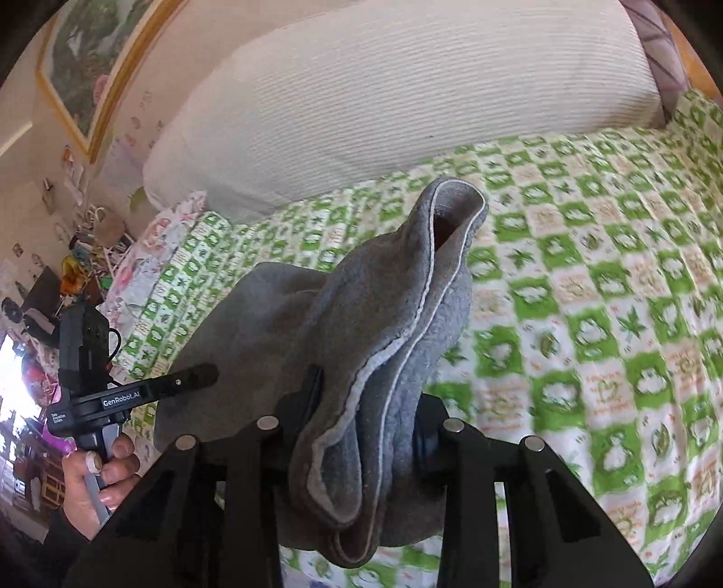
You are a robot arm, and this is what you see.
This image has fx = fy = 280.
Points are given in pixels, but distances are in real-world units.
[request] need distance pixel (x=399, y=427) to pixel (x=232, y=125)
[reply] It comes to 673 millimeters.
[request] Of the two, pixel (x=286, y=218) and pixel (x=441, y=307), which is closest to the camera?
[reply] pixel (x=441, y=307)
[request] For this image, determine the depth of pixel (x=348, y=106).
[reply] Depth: 438 millimeters.
[request] camera to pixel (x=399, y=427) distance pls
[reply] It's roughly 80 millimeters from the lens.
[request] Which one is more distant from the lens: pixel (x=232, y=125) or pixel (x=195, y=157)?
[reply] I'd go with pixel (x=195, y=157).
[request] need distance pixel (x=286, y=218) to pixel (x=482, y=228)
[reply] approx 394 millimeters
